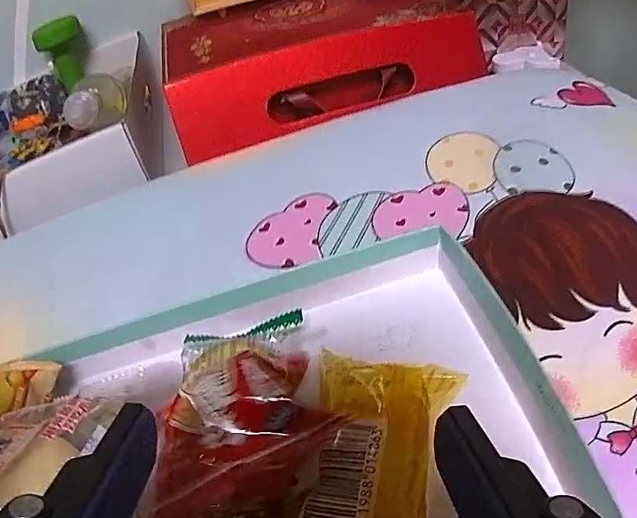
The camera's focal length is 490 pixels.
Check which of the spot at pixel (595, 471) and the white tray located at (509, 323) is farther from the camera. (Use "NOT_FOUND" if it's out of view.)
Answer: Of the spot at pixel (595, 471) and the white tray located at (509, 323), the more remote from the camera is the white tray located at (509, 323).
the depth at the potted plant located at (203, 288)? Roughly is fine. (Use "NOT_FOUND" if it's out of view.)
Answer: NOT_FOUND
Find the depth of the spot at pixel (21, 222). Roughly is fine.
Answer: Seen from the camera, the spot at pixel (21, 222) lies at a depth of 410 mm.
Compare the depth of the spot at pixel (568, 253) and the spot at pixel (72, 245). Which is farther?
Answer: Between the spot at pixel (568, 253) and the spot at pixel (72, 245), the more distant from the lens is the spot at pixel (72, 245).
